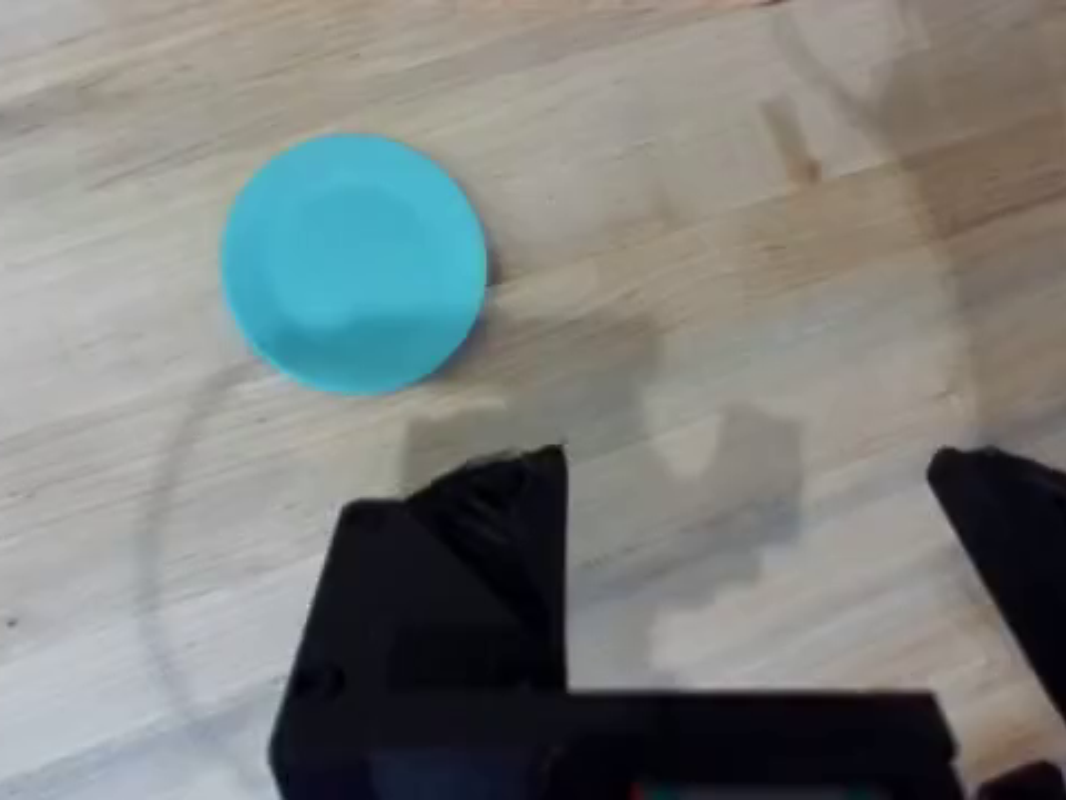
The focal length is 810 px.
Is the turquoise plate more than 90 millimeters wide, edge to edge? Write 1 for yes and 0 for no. 1
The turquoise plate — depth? 363 millimeters
